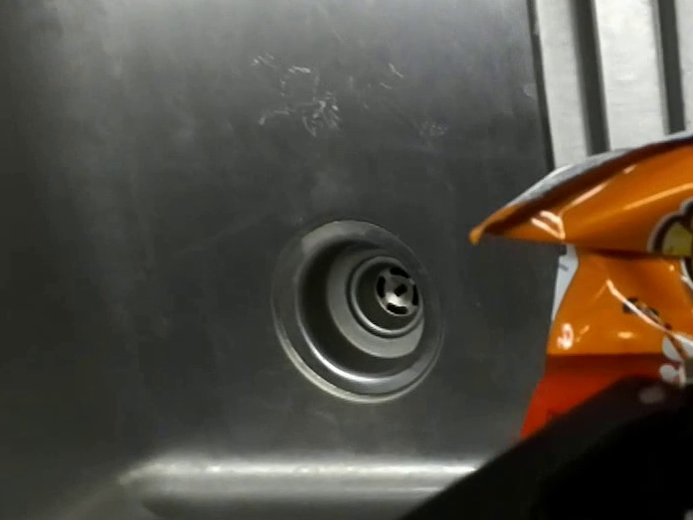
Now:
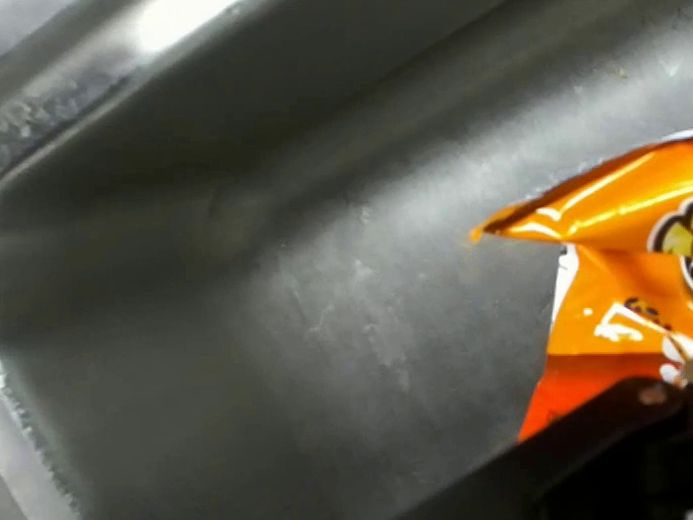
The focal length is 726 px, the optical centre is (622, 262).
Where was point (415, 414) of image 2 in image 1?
[119, 100]
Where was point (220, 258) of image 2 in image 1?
out of view
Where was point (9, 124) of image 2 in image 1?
out of view
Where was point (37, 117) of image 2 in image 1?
out of view
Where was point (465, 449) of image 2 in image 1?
[150, 141]
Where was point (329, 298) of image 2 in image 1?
out of view
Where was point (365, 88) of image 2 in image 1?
out of view
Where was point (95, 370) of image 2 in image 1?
out of view
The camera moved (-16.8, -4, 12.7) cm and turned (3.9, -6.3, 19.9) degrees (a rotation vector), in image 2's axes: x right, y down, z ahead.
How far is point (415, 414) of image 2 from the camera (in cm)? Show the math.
Same point in image 1: (119, 100)
Lens distortion: small
With the camera's turn undone = (119, 100) rotated by (-3.9, 6.3, -19.9) degrees = (215, 313)
Disparity in x = 215 − 415 = -200 px
Pixels from centre = 215 − 622 = -407 px
Depth = (focal length × move right − pixels from centre × move ahead) ÷ disparity = (726 × (-16.8) − (-407) × 12.7) ÷ (-200) = (-12196.8 − (-5168.9)) ÷ (-200) = -7027.9 ÷ (-200) = 35.1 cm
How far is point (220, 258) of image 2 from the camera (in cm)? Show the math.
Same point in image 1: out of view, so can't triangulate
Depth ≈ 32.9 cm
